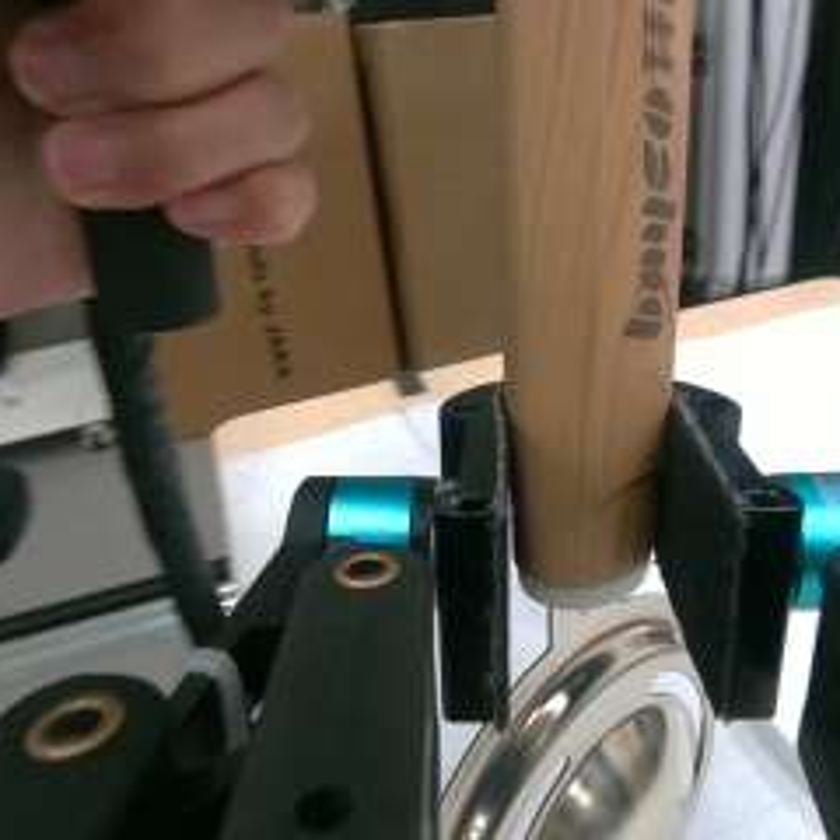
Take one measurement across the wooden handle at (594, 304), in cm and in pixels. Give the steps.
True size ≈ 2.1 cm
Edge pixels: (512, 304), (673, 304)
Apparent size = 673 − 512 = 161 px
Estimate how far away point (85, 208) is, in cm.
15.7
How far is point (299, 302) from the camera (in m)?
1.857
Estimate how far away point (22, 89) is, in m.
0.139
